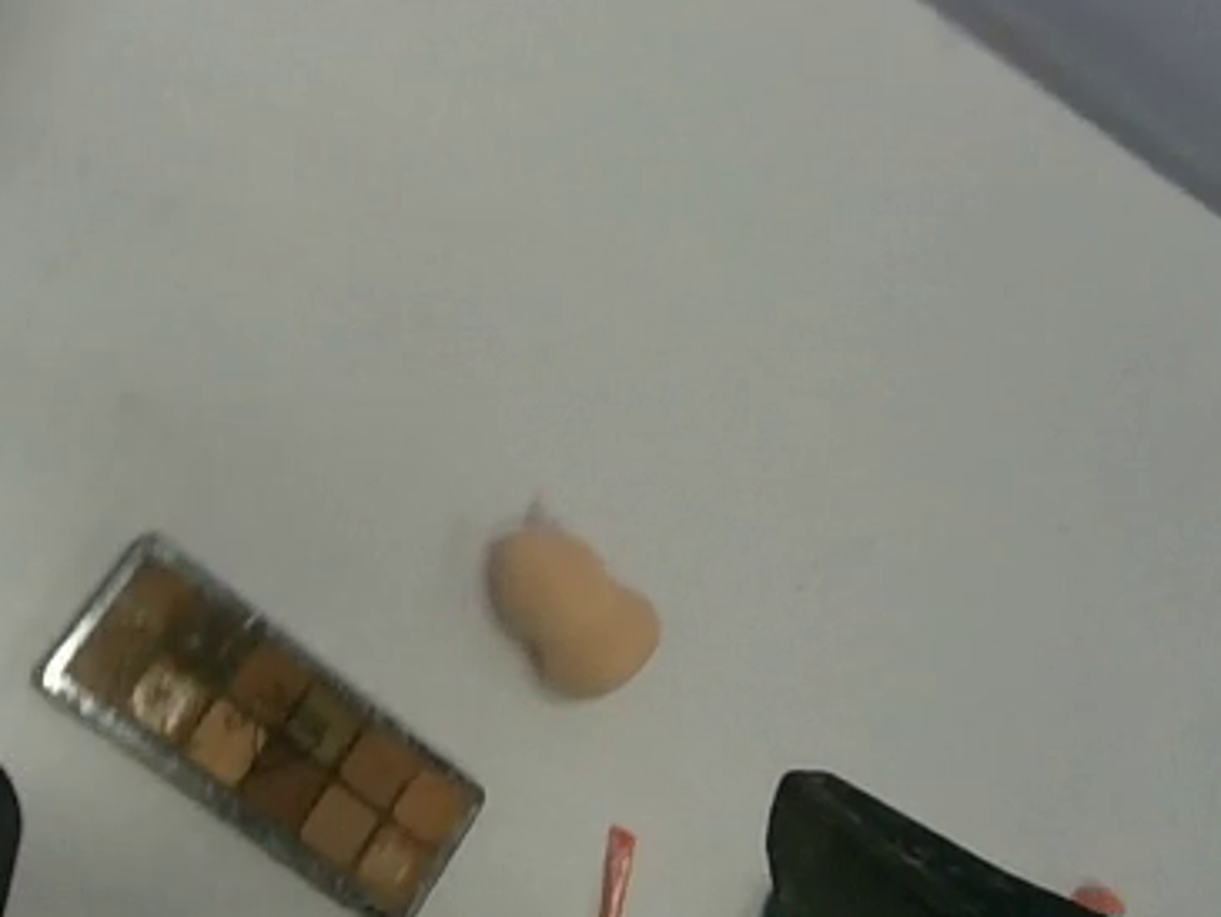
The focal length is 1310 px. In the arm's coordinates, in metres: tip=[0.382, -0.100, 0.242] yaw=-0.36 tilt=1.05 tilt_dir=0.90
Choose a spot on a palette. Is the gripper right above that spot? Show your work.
Palette: at (168, 667)
Going straight down, the gripper lands at: (17, 769)
Offset right in the image ≈ 0.038 m
Offset up in the image ≈ 0.028 m
Image right, in the arm's axes = (cos(yaw), sin(yaw)) = (cos(-0.36), sin(-0.36)) = (0.936, -0.352)
Image up, in the arm's axes = (-sin(yaw), cos(yaw)) = (0.352, 0.936)
Move = offset right * image right + offset up * image up = 0.038 * (0.936, -0.352) + 0.028 * (0.352, 0.936) = (0.045, 0.013) m
New position = tip + move = (0.382, -0.100) + (0.045, 0.013) = (0.427, -0.087) m
Length of the move = sqrt(0.045^2 + 0.013^2) = 0.047 m
Lined up (within 0.02 m)? 0.047 >= 0.02, so no
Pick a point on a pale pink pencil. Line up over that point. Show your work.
Pale pink pencil: at (623, 838)
Going straight down, the gripper lands at: (17, 769)
Offset right in the image ≈ 0.191 m
Offset up in the image ≈ -0.021 m
Image right, in the arm's axes = (cos(yaw), sin(yaw)) = (cos(-0.36), sin(-0.36)) = (0.936, -0.352)
Image up, in the arm's axes = (-sin(yaw), cos(yaw)) = (0.352, 0.936)
Move = offset right * image right + offset up * image up = 0.191 * (0.936, -0.352) + (-0.021) * (0.352, 0.936) = (0.171, -0.087) m
New position = tip + move = (0.382, -0.100) + (0.171, -0.087) = (0.553, -0.187) m
Length of the move = sqrt(0.171^2 + (-0.087)^2) = 0.192 m
Lined up already (within 0.02 m)? 0.192 >= 0.02, so no
